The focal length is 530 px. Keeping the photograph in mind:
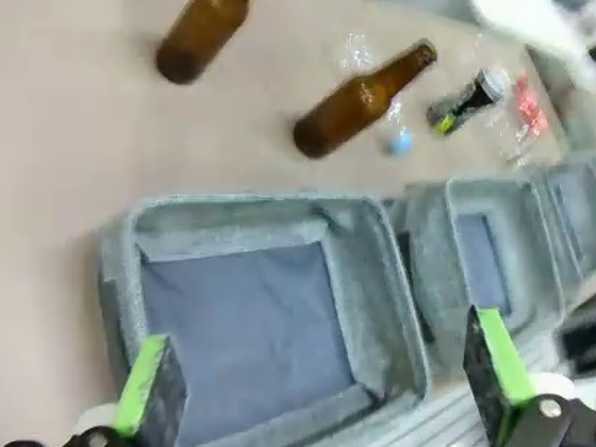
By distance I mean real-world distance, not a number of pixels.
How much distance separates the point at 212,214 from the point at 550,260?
0.533 m

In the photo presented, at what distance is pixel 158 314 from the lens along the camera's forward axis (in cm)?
42.6

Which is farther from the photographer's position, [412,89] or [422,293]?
[412,89]

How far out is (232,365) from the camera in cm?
45.2

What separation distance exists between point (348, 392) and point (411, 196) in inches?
9.20

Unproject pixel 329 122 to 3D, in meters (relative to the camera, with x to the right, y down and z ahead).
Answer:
(0.034, -0.107, 0.551)

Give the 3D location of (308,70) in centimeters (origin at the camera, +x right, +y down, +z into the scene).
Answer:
(1.3, -19.5, 65.0)

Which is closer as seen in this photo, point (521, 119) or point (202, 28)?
point (202, 28)

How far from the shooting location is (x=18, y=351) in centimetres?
35.2

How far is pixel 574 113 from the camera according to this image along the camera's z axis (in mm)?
1660

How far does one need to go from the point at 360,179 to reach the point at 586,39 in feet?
6.287

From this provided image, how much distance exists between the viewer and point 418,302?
1.861 feet

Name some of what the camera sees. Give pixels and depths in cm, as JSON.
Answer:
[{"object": "black can", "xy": [464, 102], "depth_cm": 71.4}]

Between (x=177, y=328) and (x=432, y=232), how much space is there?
0.287 metres

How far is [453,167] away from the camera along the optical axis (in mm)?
776

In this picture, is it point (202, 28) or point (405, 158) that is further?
point (405, 158)

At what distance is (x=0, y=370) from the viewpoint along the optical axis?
337 mm

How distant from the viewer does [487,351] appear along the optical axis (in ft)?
0.394
